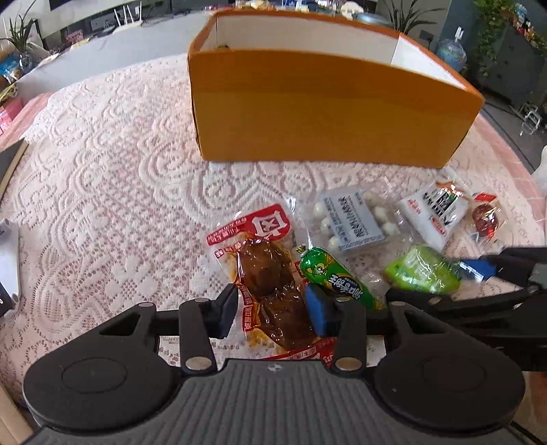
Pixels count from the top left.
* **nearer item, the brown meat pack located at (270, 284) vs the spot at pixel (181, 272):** The brown meat pack located at (270, 284)
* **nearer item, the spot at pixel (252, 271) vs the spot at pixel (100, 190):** The spot at pixel (252, 271)
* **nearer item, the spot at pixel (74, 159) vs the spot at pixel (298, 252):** The spot at pixel (298, 252)
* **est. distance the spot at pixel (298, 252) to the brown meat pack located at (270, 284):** 32 millimeters
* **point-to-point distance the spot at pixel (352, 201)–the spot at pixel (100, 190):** 249 millimeters
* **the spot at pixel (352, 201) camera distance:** 210 millimeters
